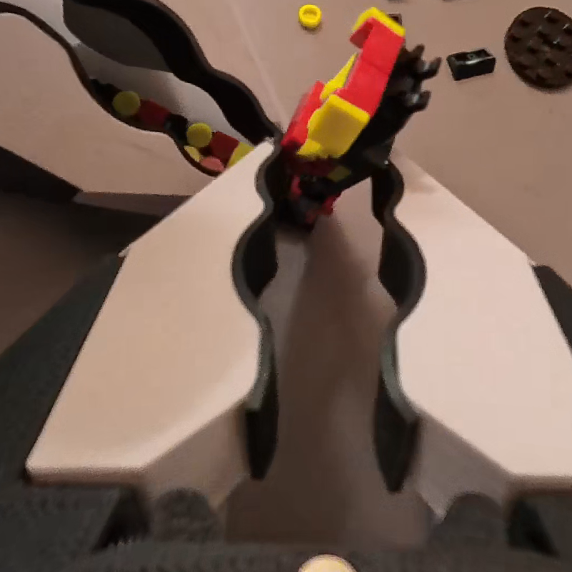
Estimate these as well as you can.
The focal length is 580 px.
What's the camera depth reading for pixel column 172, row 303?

Looks like 3.5 in.

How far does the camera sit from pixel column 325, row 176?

Looks like 5.1 in.

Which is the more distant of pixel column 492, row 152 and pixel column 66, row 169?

Farther: pixel column 492, row 152

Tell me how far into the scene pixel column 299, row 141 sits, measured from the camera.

4.9 in.

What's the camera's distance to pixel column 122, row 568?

It's roughly 2.3 in from the lens.

